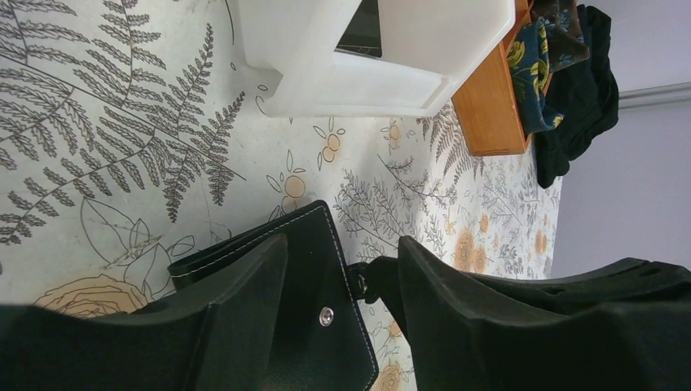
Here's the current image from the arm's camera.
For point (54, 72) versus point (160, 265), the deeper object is point (160, 265).
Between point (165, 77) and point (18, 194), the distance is 6 cm.
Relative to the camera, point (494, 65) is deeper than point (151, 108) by 14 cm.
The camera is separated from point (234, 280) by 9 cm.
